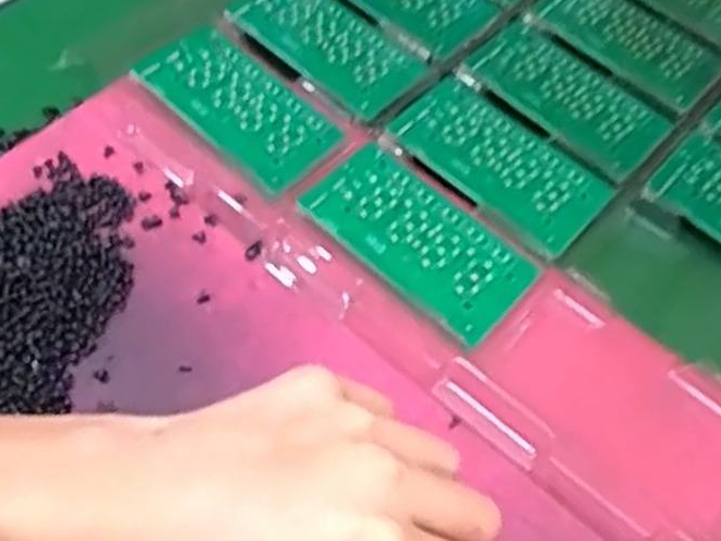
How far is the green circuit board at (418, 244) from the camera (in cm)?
42.1
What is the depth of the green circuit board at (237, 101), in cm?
46.1
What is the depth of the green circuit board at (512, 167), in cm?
45.5
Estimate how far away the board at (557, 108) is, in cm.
48.9
